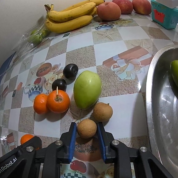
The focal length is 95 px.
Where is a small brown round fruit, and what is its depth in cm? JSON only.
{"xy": [86, 128], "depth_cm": 11.1}
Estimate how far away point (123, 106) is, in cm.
12.5
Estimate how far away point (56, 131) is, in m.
0.147
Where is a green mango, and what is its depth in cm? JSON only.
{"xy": [87, 89], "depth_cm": 11.4}
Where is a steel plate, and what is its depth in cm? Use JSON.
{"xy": [163, 133], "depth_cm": 9.1}
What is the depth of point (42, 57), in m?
0.231
